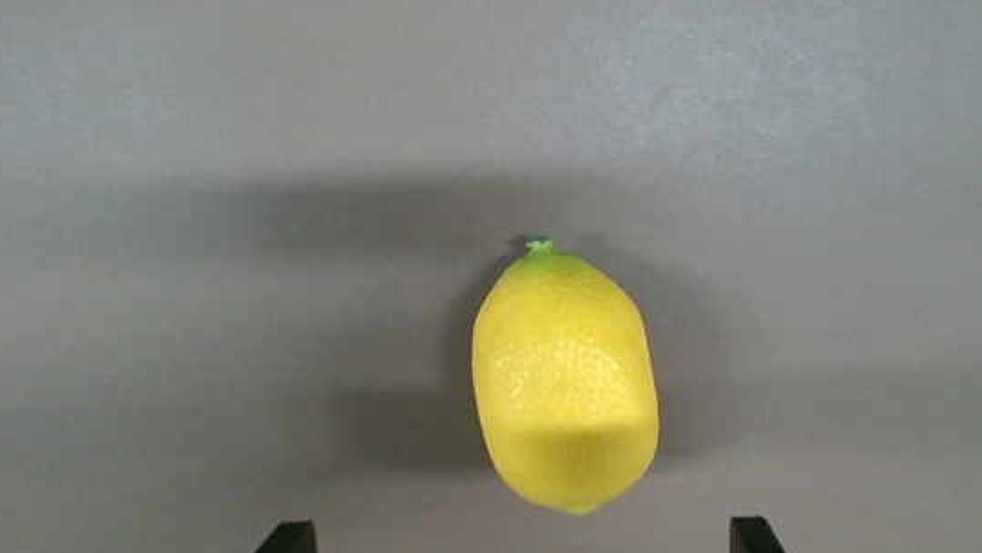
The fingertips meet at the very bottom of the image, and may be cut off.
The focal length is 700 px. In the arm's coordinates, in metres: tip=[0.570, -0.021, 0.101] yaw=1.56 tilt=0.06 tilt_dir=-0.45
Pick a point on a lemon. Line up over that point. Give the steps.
Lemon: pixel (564, 388)
Where the gripper would land: (538, 445)
Error right in the image ≈ 0.008 m
Error up in the image ≈ 0.017 m
Image right, in the arm's axes = (cos(yaw), sin(yaw)) = (cos(1.56), sin(1.56)) = (0.011, 1.000)
Image up, in the arm's axes = (-sin(yaw), cos(yaw)) = (-1.000, 0.011)
Move = error right × image right + error up × image up = 0.008 × (0.011, 1.000) + 0.017 × (-1.000, 0.011) = (-0.017, 0.008) m
Target = tip + move = (0.570, -0.021) + (-0.017, 0.008) = (0.553, -0.013) m
Distance to move = √((-0.017)² + 0.008²) = 0.019 m
Lined up to begin with (within 0.02 m)? 0.019 < 0.02, so yes
